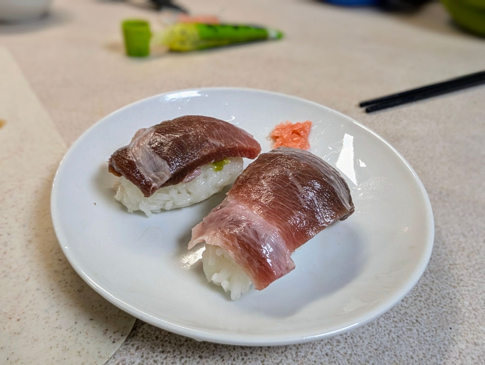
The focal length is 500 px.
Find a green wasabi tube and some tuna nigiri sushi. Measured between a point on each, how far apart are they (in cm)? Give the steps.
Green wasabi tube: at (211, 35), depth ≈ 42.6 cm
Tuna nigiri sushi: at (270, 218), depth ≈ 21.4 cm
Offset in the image plane ≈ 14.7 cm
Depth offset = 42.6 - 21.4 = 21.2 cm
Total distance = √(offset in the image plane² + depth offset²) = √(14.7² + 21.2²) = 25.8 cm
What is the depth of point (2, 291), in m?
0.217
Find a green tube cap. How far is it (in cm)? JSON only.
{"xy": [136, 37], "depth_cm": 39.7}
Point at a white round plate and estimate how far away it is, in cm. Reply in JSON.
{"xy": [176, 273], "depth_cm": 21.6}
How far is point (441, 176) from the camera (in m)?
0.294
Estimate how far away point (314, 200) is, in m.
0.221
